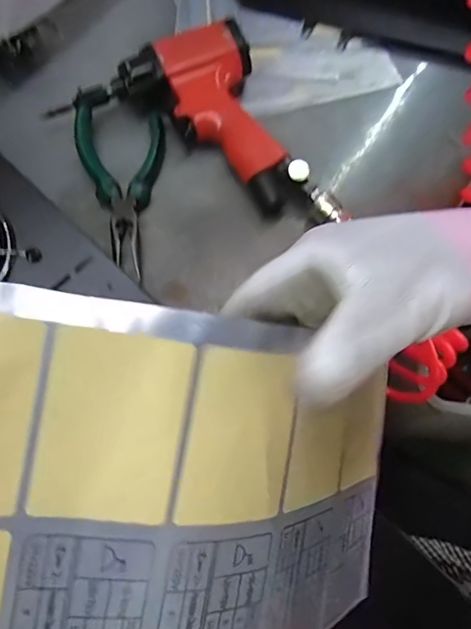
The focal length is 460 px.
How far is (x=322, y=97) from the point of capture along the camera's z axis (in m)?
0.428

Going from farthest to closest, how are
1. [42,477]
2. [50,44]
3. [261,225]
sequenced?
1. [50,44]
2. [261,225]
3. [42,477]

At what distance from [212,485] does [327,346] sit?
0.072 metres

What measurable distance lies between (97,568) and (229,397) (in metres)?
0.080

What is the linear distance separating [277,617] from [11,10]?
45.2cm

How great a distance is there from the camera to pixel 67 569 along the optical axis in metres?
0.170

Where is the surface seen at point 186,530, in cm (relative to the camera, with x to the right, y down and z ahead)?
(-1.9, 8.4, 18.0)

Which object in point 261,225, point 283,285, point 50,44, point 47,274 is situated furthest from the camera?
point 50,44

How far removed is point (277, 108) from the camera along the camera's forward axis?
16.76 inches

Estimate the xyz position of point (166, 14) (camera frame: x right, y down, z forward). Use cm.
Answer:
(-6.8, -29.6, 45.7)

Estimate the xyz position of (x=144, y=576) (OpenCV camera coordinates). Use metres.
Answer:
(-0.035, 0.100, 0.176)

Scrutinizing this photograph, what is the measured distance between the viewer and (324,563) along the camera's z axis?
23.7cm

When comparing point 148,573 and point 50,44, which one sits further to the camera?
point 50,44

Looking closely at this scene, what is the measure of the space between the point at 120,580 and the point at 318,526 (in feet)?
0.329

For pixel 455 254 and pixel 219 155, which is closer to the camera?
pixel 455 254

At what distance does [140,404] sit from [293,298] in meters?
0.074

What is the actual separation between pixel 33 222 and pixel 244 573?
25.3 centimetres

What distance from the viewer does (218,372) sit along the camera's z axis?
0.179 m

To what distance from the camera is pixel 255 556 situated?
0.196 metres

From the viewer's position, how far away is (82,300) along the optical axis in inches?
6.65

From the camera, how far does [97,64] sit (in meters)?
0.432

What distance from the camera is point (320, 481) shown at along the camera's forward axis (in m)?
0.227

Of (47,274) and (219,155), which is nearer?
(47,274)
